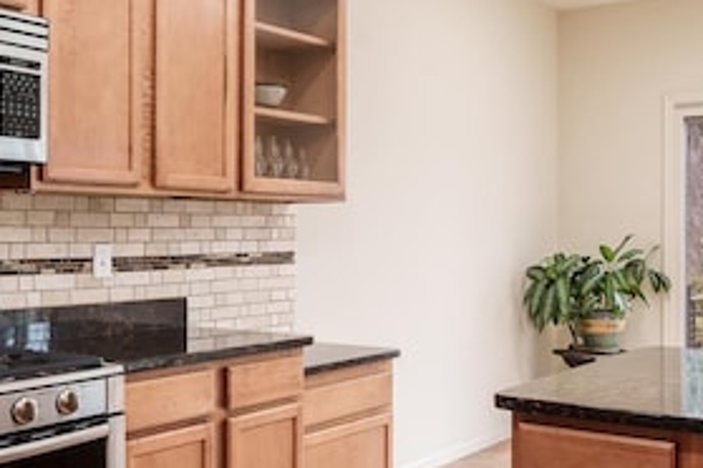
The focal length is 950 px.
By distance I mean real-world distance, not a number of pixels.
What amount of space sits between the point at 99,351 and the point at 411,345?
219cm

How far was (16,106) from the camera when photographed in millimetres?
2644

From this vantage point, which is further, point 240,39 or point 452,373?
point 452,373

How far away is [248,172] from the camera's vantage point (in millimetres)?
3356

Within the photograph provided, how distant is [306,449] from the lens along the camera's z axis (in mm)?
3262

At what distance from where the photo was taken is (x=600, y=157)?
6075 millimetres

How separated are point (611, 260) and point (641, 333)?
22.5 inches

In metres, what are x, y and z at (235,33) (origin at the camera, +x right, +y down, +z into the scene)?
(-0.39, -0.69, 3.31)

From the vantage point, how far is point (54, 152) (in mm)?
2774

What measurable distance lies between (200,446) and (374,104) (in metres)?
2.21

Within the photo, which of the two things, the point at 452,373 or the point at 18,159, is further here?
the point at 452,373

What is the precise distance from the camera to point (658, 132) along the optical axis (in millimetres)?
5810

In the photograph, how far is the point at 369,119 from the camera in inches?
178

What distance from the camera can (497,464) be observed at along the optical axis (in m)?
5.16

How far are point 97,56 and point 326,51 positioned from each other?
1099 millimetres

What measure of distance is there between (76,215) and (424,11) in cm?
244

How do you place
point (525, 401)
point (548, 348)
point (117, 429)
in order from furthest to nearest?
point (548, 348) → point (117, 429) → point (525, 401)

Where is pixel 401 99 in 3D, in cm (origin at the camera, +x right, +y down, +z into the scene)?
(26, -67, 475)

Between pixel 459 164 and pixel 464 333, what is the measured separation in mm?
952

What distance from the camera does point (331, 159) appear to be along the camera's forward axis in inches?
148

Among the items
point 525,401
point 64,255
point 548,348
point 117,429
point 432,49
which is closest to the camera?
point 525,401

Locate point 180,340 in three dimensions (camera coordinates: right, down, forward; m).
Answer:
(-0.54, 0.35, 3.10)
